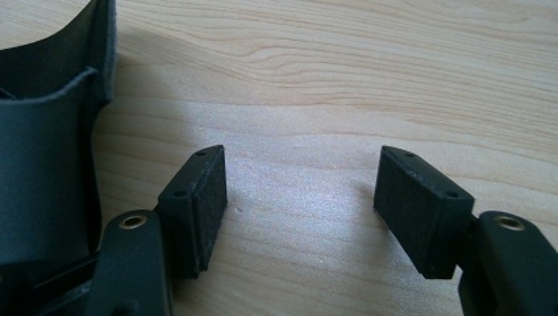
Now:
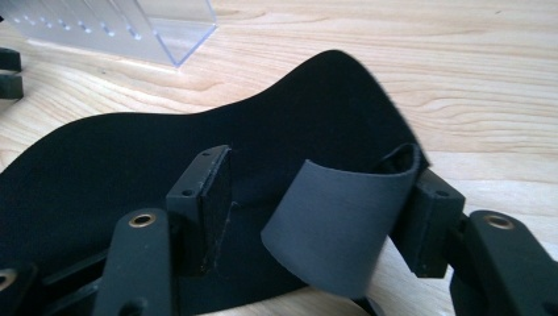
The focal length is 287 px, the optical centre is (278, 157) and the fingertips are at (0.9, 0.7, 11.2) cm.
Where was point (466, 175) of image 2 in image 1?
[283, 131]
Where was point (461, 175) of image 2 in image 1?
[277, 131]
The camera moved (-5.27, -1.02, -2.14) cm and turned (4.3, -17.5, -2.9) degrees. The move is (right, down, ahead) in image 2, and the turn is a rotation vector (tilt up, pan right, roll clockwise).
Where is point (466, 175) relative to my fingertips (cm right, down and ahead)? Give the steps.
In image 1: (283, 131)
Lens distortion: small
Corrected for the turn = (283, 131) rotated by (-4.3, 17.5, 2.9) degrees = (375, 155)
Parallax in x = 375 - 466 = -91 px
Pixels from centre = 375 - 278 = 97 px
Depth = (focal length · move right - pixels from centre · move ahead) / parallax = (287 · (-5.27) - 97 · (-2.14)) / (-91) = (-1512.49 - (-207.58)) / (-91) = -1304.91 / (-91) = 14.3 cm
Right of the camera = (x - centre x) · depth / focal length = (466 - 278) · 14.3 / 287 = 9.4 cm
Down from the camera = (y - centre y) · depth / focal length = (175 - 157) · 14.3 / 287 = 0.9 cm
From the fingertips = (right, down, depth) - fingertips = (9.4, 0.9, 14.3) - (0.9, 0.7, 11.2) = (8.5, 0.2, 3.1) cm
Would closing now pinch that exact spot? no
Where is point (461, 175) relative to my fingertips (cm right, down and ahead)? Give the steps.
In image 1: (277, 131)
Lens distortion: small
Corrected for the turn = (277, 131) rotated by (-4.3, 17.5, 2.9) degrees = (368, 154)
Parallax in x = 368 - 461 = -93 px
Pixels from centre = 368 - 278 = 90 px
Depth = (focal length · move right - pixels from centre · move ahead) / parallax = (287 · (-5.27) - 90 · (-2.14)) / (-93) = (-1512.49 - (-192.6)) / (-93) = -1319.89 / (-93) = 14.2 cm
Right of the camera = (x - centre x) · depth / focal length = (461 - 278) · 14.2 / 287 = 9.1 cm
Down from the camera = (y - centre y) · depth / focal length = (175 - 157) · 14.2 / 287 = 0.9 cm
From the fingertips = (right, down, depth) - fingertips = (9.1, 0.9, 14.2) - (0.9, 0.7, 11.2) = (8.2, 0.2, 3.0) cm
Would closing now pinch that exact spot? no
